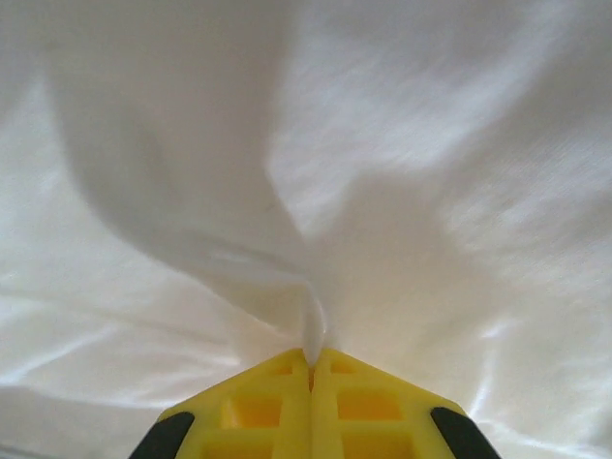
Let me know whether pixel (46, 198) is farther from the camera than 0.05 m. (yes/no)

yes

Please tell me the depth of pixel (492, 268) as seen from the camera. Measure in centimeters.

9 cm

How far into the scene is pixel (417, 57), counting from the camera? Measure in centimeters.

7 cm

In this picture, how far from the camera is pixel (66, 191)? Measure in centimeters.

9 cm

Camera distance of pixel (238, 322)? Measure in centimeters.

11 cm

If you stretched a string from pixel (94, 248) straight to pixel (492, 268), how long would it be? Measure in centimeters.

10 cm

